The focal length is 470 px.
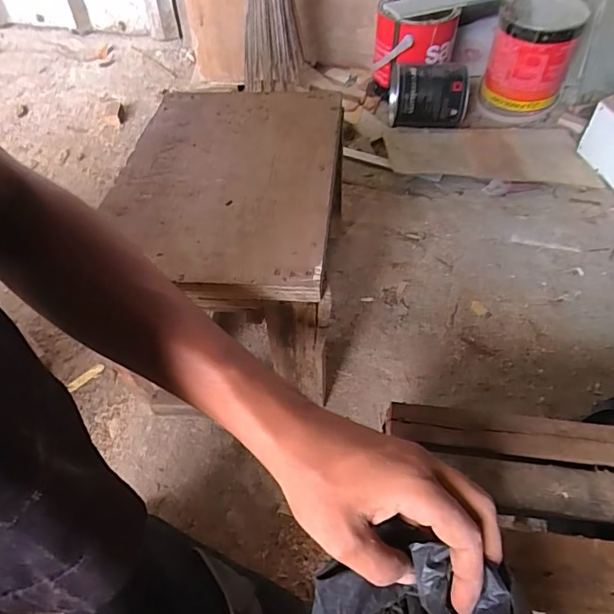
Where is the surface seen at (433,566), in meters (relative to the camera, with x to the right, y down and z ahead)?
(0.071, 0.146, 0.265)

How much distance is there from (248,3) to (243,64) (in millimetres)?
120

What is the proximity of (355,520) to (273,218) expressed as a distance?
271 mm

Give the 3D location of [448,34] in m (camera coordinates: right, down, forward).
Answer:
(0.256, -0.494, 0.854)

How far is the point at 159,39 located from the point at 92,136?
0.43 metres

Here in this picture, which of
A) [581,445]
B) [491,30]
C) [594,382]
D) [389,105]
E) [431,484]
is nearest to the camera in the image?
[431,484]

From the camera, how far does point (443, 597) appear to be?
270 millimetres

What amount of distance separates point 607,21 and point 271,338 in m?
0.94

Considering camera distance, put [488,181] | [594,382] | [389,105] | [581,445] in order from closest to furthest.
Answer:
[581,445]
[594,382]
[488,181]
[389,105]

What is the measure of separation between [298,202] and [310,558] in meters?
0.34

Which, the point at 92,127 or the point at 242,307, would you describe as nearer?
the point at 242,307

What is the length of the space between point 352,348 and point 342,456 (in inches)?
13.41

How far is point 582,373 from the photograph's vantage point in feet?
1.88

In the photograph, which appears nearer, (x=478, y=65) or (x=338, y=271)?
(x=338, y=271)

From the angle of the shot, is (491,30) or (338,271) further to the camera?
(491,30)

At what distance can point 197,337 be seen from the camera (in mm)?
288

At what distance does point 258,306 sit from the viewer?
1.307ft

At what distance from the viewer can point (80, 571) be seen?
220mm

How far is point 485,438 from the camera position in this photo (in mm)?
356

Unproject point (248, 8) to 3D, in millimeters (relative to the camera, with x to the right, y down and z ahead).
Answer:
(-107, -551, 867)

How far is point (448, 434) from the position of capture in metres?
0.36

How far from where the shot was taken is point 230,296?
0.39 meters

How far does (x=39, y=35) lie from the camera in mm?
1284
